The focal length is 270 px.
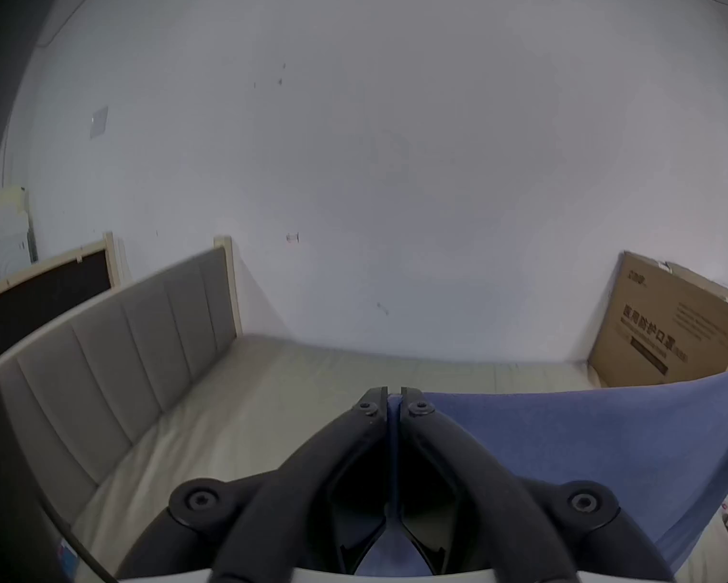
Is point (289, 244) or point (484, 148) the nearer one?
point (484, 148)

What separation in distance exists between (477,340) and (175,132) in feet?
4.732

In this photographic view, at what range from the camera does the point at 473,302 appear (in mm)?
898

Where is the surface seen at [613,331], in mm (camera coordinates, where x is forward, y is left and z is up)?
(687, -883, -164)

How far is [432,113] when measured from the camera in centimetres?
70.2

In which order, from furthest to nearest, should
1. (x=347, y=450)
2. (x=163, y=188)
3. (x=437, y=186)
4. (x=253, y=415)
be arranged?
(x=163, y=188) → (x=437, y=186) → (x=253, y=415) → (x=347, y=450)

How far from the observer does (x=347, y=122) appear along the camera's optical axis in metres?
0.746

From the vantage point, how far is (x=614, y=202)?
2.309 feet

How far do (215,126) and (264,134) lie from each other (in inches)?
8.64

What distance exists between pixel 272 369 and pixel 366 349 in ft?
1.170

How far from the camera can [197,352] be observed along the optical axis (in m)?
0.833

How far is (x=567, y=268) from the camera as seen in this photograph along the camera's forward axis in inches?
31.85

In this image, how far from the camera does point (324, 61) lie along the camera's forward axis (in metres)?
0.669

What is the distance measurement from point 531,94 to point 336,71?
0.655 metres

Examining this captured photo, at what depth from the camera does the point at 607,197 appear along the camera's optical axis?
0.704m

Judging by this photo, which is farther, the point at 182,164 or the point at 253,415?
the point at 182,164

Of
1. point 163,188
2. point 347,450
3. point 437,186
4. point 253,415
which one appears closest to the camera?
point 347,450

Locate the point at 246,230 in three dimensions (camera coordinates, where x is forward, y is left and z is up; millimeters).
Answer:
(915, 429, 211)

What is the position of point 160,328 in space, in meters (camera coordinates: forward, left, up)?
(0.687, 0.625, -0.123)

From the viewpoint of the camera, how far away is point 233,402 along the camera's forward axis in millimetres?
676

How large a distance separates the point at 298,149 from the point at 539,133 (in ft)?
2.662

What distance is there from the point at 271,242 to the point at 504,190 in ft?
2.656

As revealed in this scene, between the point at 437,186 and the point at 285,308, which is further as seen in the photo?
the point at 285,308
